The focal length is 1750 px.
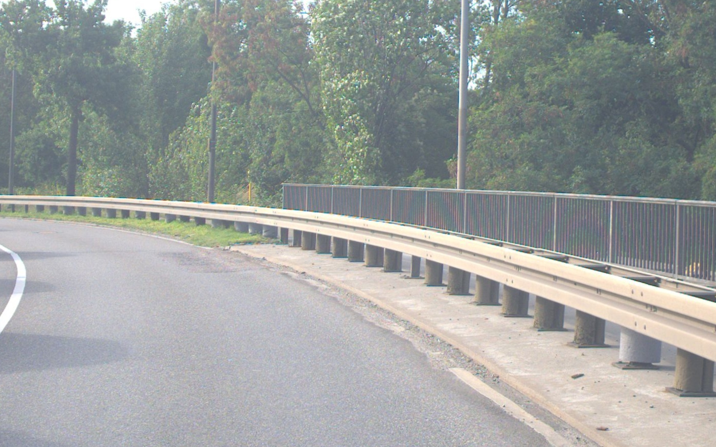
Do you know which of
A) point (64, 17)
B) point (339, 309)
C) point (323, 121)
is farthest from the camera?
point (64, 17)

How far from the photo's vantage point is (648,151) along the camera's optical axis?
104 ft

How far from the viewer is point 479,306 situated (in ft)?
55.1

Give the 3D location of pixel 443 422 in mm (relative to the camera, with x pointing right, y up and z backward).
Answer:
(495, -1150, -10196)

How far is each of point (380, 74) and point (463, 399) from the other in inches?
1070

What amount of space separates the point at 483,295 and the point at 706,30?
46.2 ft

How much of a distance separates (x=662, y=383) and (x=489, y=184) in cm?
2272

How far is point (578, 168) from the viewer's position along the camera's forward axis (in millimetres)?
30280

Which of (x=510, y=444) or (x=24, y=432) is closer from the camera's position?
(x=510, y=444)

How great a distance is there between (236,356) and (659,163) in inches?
705

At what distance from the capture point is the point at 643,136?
3623 centimetres

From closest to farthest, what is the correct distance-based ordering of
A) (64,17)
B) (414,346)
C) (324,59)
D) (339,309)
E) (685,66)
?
(414,346), (339,309), (685,66), (324,59), (64,17)

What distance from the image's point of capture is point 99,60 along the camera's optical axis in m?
56.3

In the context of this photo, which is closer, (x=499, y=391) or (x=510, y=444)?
(x=510, y=444)

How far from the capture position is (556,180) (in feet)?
97.4

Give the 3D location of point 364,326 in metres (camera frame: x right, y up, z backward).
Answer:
(0.06, -0.93, -15.95)

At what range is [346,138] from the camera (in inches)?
1744

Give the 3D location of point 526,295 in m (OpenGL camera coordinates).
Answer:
(1.50, -0.64, -15.66)

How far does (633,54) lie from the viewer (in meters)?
32.9

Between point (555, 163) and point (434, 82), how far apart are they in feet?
59.7

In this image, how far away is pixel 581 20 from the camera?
3363 cm

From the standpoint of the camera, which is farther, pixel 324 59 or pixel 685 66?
pixel 324 59

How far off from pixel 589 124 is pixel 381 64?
7964 millimetres
